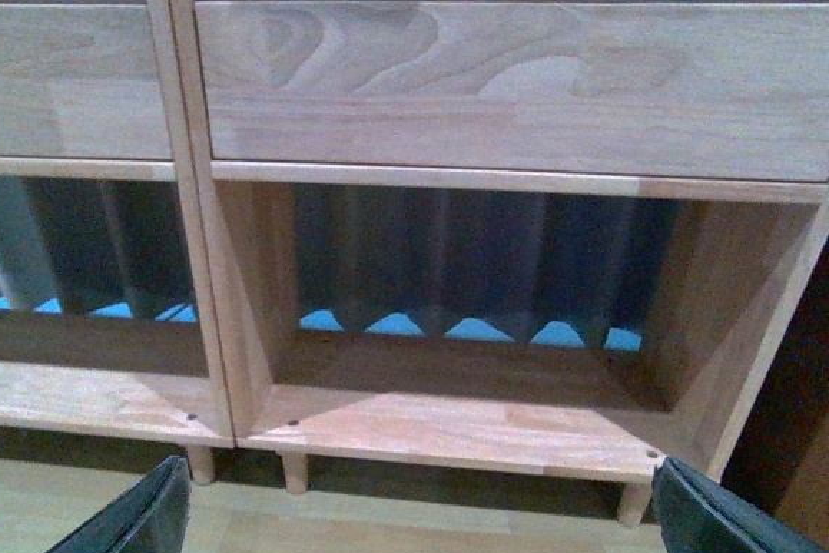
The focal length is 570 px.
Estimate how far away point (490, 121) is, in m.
0.48
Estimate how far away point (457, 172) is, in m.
0.51
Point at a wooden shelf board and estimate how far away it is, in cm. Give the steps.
Position in the image: (464, 404)
Edge pixels: (272, 387), (672, 421)
Apparent size = sqrt((672 - 272)**2 + (421 - 387)**2) = 401 px
Actual size ~ 55.3 cm
Distance = focal length * actual size / apparent size = 570 * 55.3 / 401 = 78.6 cm
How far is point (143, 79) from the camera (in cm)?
50.6
